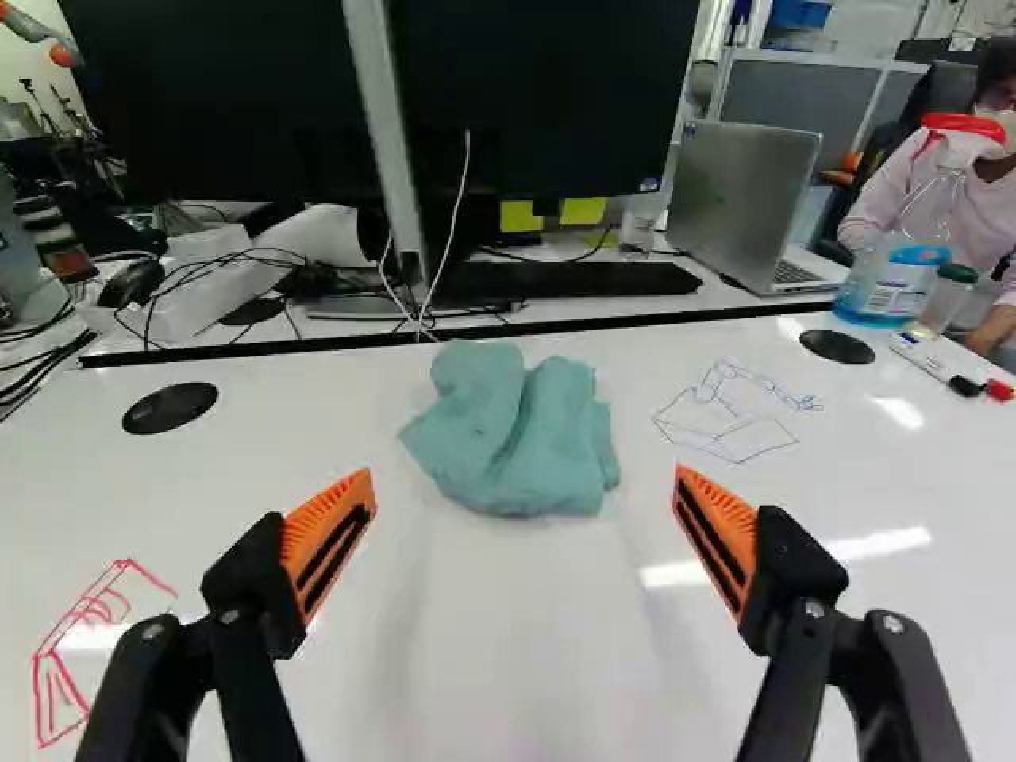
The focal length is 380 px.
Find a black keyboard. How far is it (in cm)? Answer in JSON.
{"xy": [473, 281], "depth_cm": 59.5}
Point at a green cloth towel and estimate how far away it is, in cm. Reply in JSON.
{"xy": [513, 443], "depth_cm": 34.1}
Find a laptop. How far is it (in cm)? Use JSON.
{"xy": [742, 178], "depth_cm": 60.7}
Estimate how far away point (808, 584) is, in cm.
10.8
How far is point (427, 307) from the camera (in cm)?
57.2
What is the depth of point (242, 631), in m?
0.100
